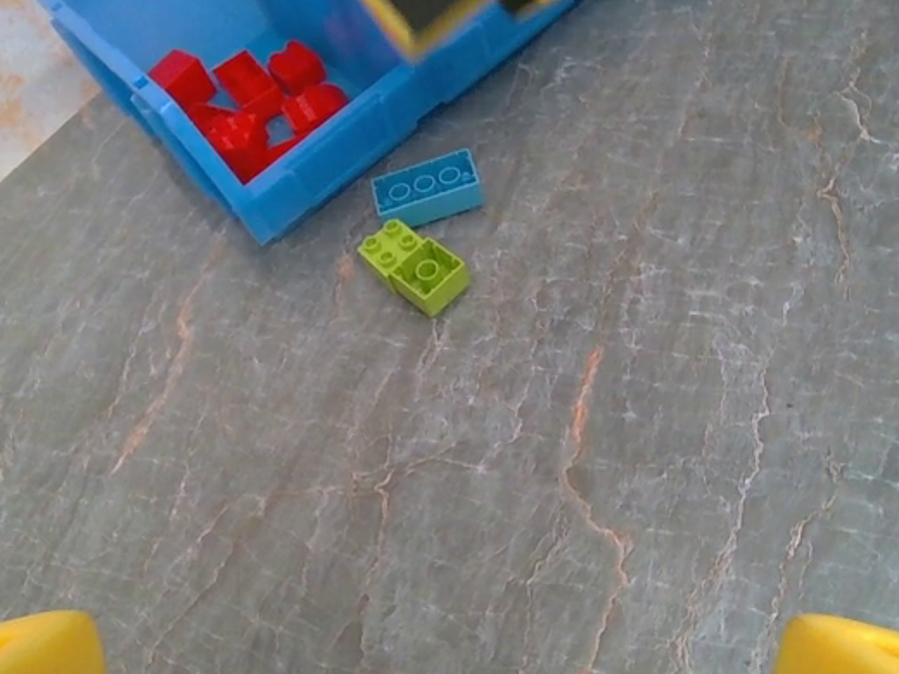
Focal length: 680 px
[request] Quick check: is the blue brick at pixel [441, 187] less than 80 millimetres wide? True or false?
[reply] True
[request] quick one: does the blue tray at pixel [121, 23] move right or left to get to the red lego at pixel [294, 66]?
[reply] Right
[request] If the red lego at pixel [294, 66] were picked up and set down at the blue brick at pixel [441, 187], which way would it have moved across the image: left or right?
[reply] Right
